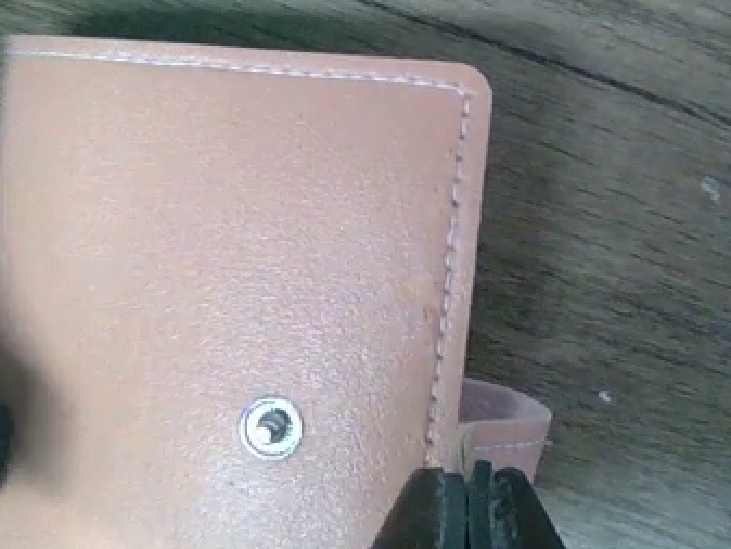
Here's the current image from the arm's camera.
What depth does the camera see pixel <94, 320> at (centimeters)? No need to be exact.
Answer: I'd estimate 13 cm.
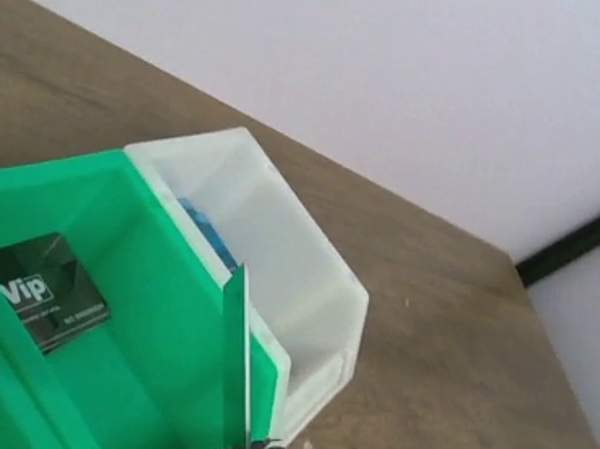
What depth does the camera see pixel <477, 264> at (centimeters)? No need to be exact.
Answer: I'd estimate 80 cm.
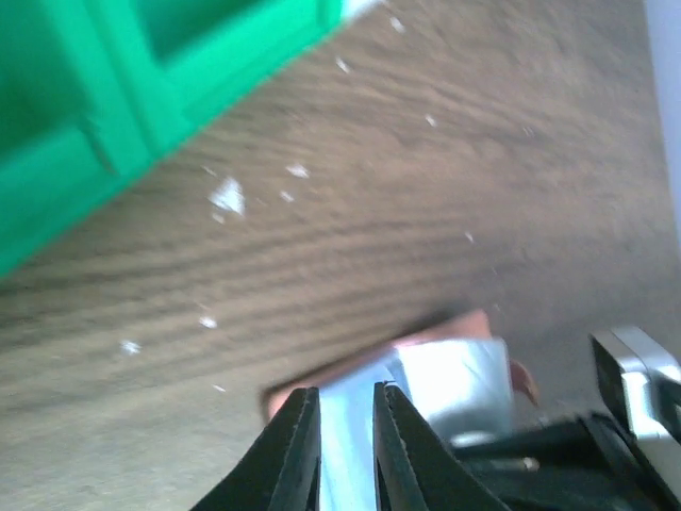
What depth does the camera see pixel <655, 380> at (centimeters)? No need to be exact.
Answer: I'd estimate 18 cm.
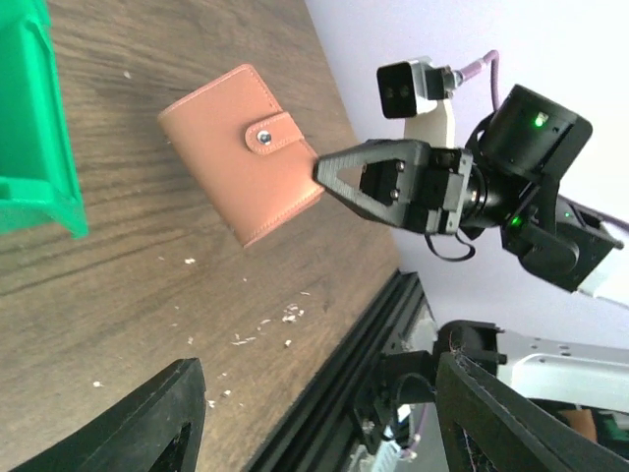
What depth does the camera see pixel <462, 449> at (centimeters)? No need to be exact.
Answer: I'd estimate 8 cm.
